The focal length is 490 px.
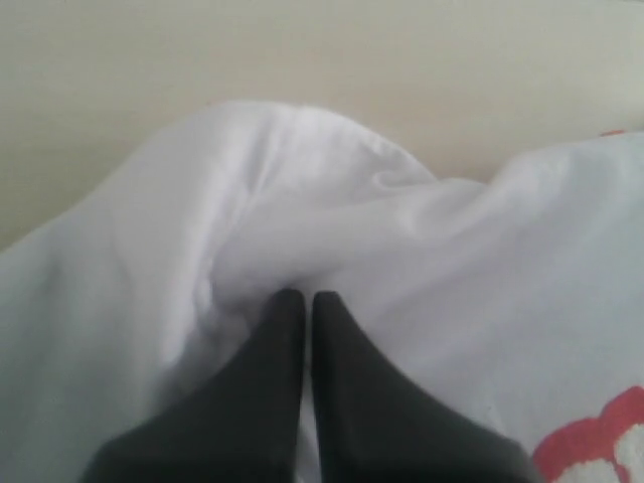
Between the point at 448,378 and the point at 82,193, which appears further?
the point at 448,378

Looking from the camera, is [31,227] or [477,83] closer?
[31,227]

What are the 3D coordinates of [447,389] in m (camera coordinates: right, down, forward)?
(0.034, 0.046, 0.133)

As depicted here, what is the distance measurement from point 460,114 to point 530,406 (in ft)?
0.317

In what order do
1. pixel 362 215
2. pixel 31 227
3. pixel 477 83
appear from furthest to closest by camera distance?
pixel 477 83, pixel 362 215, pixel 31 227

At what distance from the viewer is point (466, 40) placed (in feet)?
0.619

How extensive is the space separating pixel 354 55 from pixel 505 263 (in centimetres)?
8.0

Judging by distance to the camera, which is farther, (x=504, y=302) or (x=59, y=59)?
(x=504, y=302)

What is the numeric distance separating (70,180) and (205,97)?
4.0 cm

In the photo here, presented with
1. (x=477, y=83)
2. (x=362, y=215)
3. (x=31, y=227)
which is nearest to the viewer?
(x=31, y=227)

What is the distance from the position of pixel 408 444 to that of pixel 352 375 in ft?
0.072

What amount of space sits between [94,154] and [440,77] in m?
0.118

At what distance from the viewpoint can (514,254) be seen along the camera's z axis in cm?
15.1

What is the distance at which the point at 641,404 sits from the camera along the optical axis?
0.541ft

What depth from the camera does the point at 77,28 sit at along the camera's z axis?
0.392ft

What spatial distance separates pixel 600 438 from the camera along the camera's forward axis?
0.506 feet

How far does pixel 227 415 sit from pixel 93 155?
0.075 metres

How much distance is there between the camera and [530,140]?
19.0 cm

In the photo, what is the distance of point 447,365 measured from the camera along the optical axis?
0.442 feet

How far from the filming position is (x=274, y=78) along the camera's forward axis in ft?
0.466

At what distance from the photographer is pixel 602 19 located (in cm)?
24.1

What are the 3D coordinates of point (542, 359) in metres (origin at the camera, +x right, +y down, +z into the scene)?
(0.066, 0.042, 0.149)

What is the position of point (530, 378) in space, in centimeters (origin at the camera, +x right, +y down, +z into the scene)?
(6.1, 4.7, 14.5)
